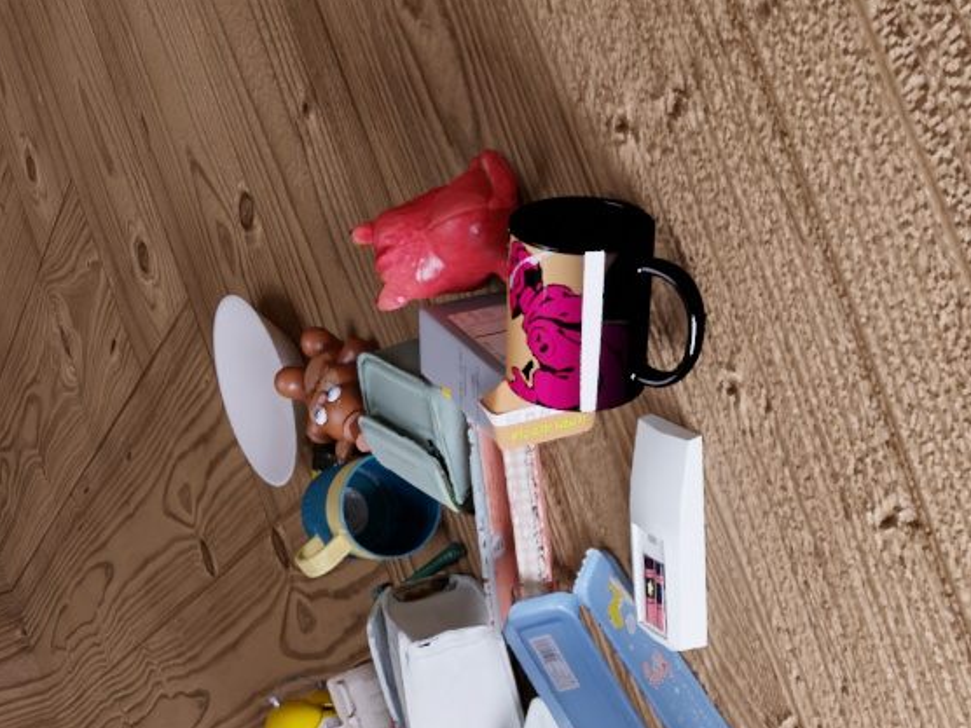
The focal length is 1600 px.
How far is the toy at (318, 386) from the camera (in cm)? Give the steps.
Endpoints: (335, 334), (335, 458)
True size ≈ 9.7 cm
Size in pixels = 458 - 334 = 124 px
Distance = focal length * true size / size in pixels = 1600 * 9.7 / 124 = 125.2 cm
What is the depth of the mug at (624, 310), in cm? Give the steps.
Endpoints: (605, 197), (605, 410)
True size ≈ 12.0 cm
Size in pixels = 410 - 197 = 213 px
Distance = focal length * true size / size in pixels = 1600 * 12.0 / 213 = 90.1 cm
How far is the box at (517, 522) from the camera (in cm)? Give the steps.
Endpoints: (483, 427), (502, 619)
True size ≈ 13.2 cm
Size in pixels = sqrt((502 - 483)^2 + (619 - 427)^2) = 193 px
Distance = focal length * true size / size in pixels = 1600 * 13.2 / 193 = 109.4 cm
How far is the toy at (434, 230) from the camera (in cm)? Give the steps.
Endpoints: (380, 278), (519, 195)
True size ≈ 10.3 cm
Size in pixels = sqrt((519 - 380)^2 + (278 - 195)^2) = 162 px
Distance = focal length * true size / size in pixels = 1600 * 10.3 / 162 = 101.7 cm
